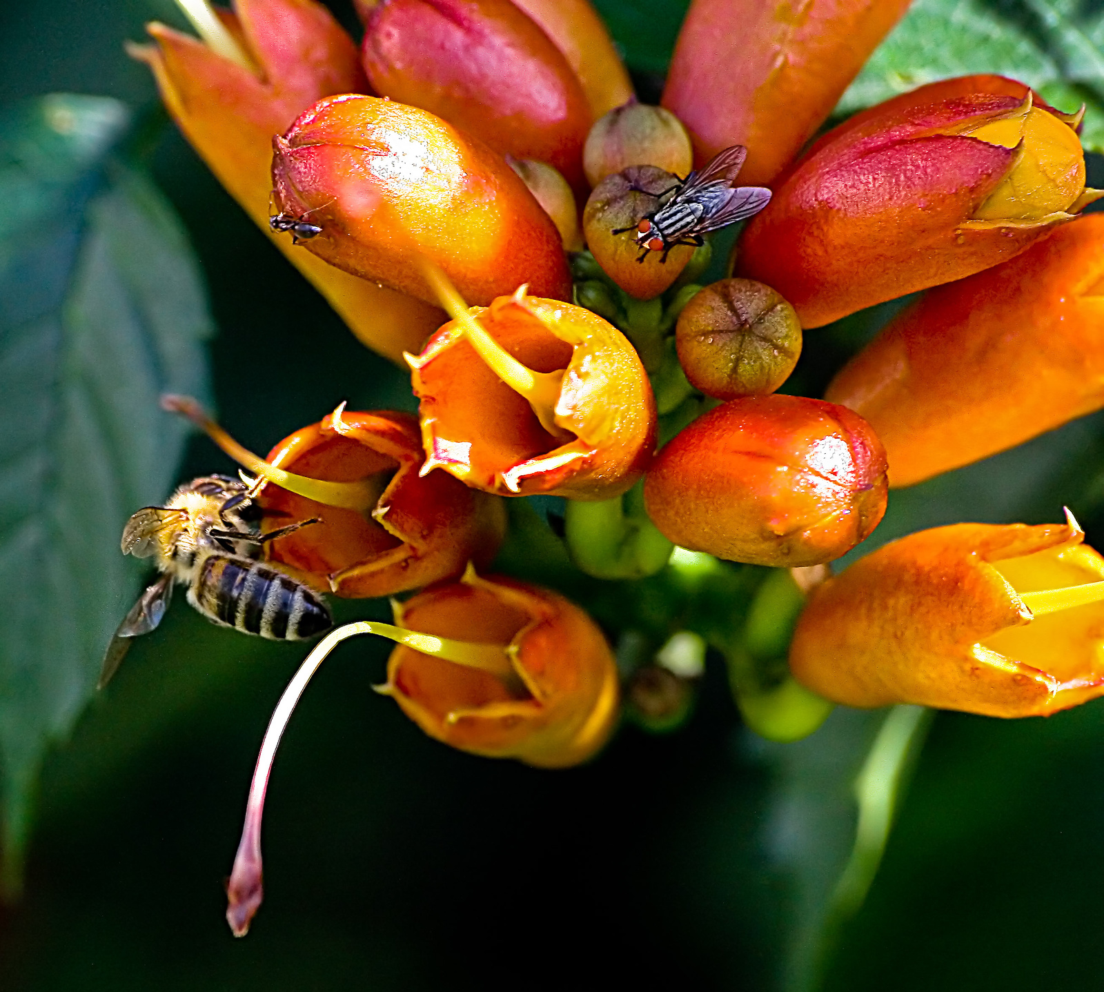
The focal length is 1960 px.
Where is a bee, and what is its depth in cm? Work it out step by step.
Position in the image: (214, 568)
Opposite edges: (121, 542), (327, 606)
Size in the image = √((327 − 121)² + (606 − 542)²) = 216 px
Real size ≈ 1.3 cm
Distance = focal length × real size / size in the image = 1960 × 1.3 / 216 = 11.8 cm
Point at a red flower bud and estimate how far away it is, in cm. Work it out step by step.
Position in the image: (914, 203)
Opposite edges: (735, 270), (1076, 140)
Size in the image = √((1076 − 735)² + (270 − 140)²) = 365 px
Real size ≈ 1.9 cm
Distance = focal length × real size / size in the image = 1960 × 1.9 / 365 = 10.2 cm
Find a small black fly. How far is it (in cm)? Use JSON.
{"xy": [700, 205], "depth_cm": 10.0}
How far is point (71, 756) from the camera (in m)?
0.148
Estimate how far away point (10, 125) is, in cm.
13.5
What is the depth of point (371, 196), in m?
0.098
